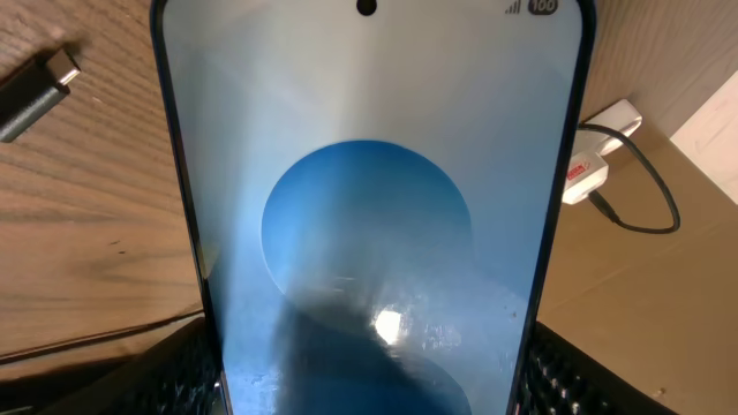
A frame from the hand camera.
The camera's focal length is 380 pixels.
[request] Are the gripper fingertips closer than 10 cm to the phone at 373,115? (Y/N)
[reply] Y.
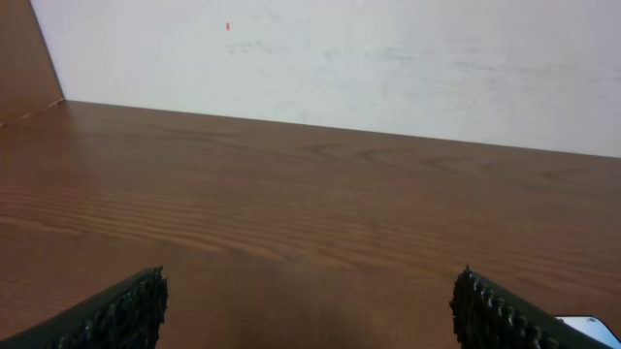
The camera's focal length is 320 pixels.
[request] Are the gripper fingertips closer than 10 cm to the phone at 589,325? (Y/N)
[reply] N.
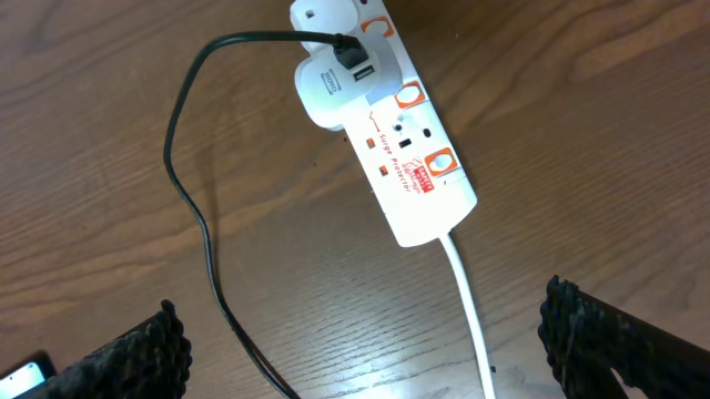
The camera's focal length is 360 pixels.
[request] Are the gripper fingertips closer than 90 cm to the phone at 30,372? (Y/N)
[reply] Y.
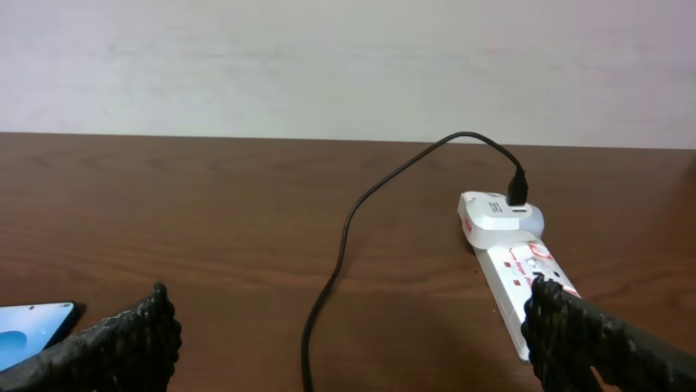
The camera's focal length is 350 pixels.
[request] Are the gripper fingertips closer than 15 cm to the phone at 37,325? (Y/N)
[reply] N.
